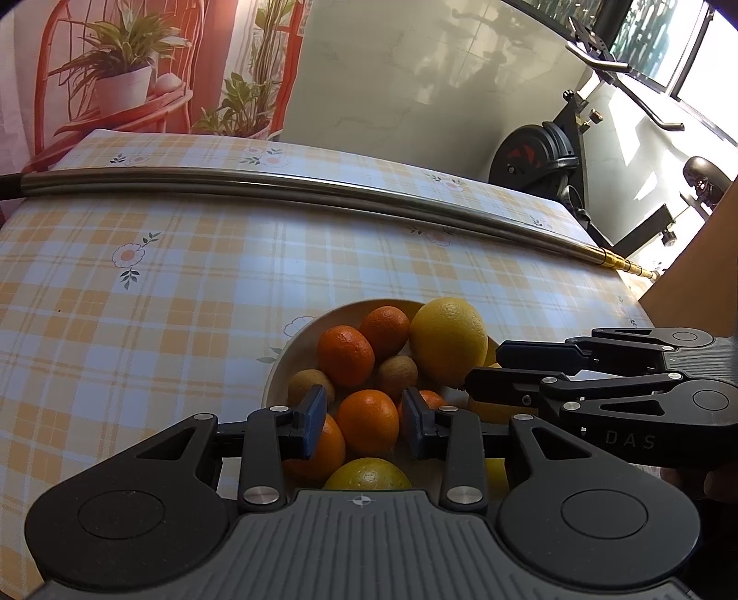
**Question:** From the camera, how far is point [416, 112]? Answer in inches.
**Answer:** 51.6in

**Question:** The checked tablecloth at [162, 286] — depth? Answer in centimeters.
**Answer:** 23.9cm

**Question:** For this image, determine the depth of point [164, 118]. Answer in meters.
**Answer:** 0.596m

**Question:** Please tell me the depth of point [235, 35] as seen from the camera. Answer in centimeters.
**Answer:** 62.4cm

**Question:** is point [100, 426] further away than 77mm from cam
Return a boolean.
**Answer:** true

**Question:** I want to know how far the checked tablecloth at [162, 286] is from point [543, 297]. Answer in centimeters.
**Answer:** 39.7cm

